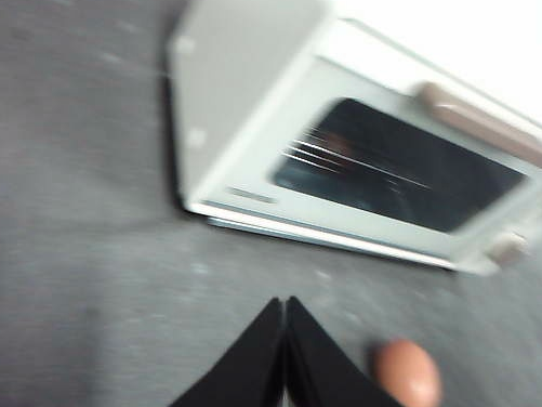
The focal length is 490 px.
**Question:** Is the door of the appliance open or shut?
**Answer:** The door is shut.

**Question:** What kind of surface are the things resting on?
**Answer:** A dark grey, mottled surface

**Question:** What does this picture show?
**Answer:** A blurry, tilted view of a white toy-like oven with a dark window, with a rounded reddish-brown object nearby and a dark gripper at the bottom edge.

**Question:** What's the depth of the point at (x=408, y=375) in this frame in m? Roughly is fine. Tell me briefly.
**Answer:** Looks like 0.37 metres.

